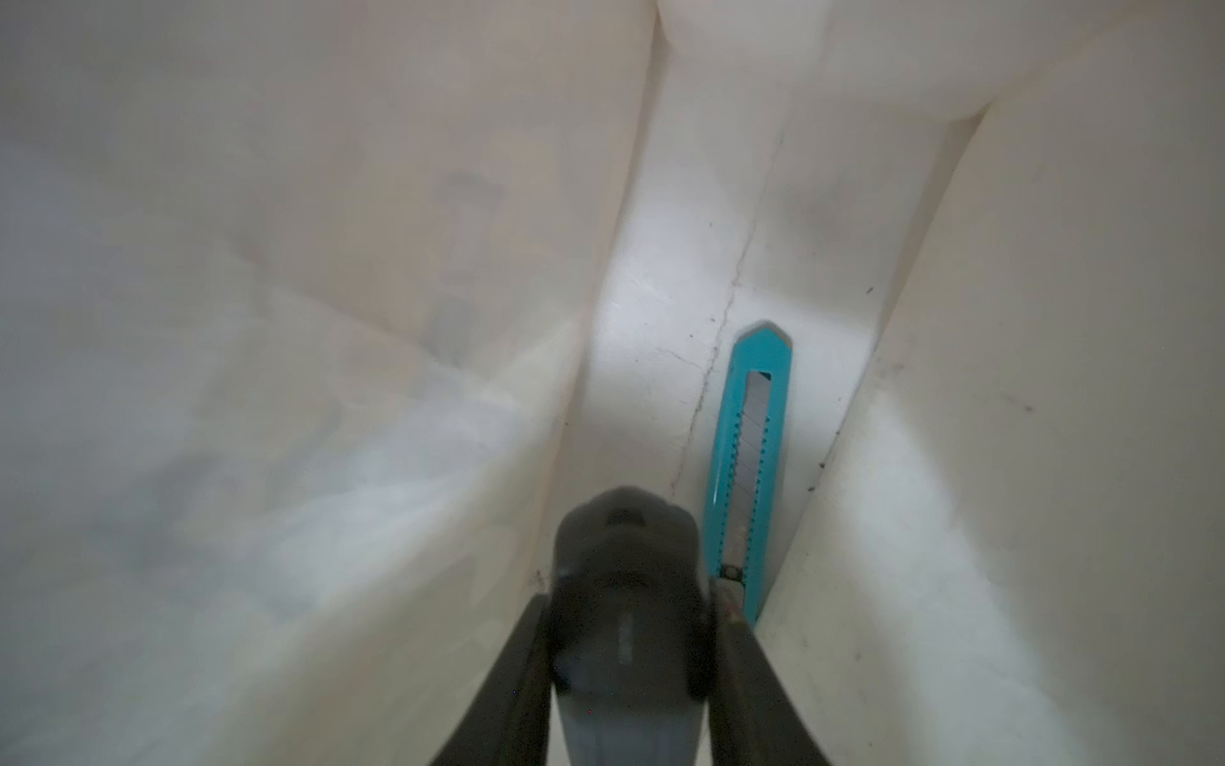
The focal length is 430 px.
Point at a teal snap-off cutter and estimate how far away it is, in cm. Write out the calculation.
Location: (749, 449)
Edges: (709, 469), (776, 477)
Apparent size = sqrt((776 - 709)^2 + (477 - 469)^2) = 67 px
Actual size: about 2.9 cm
Depth = focal length * actual size / apparent size = 430 * 2.9 / 67 = 18.6 cm
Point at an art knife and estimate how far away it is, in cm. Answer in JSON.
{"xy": [765, 354], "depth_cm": 18.2}
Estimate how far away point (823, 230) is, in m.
0.174
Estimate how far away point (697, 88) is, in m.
0.176
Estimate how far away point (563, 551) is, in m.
0.084
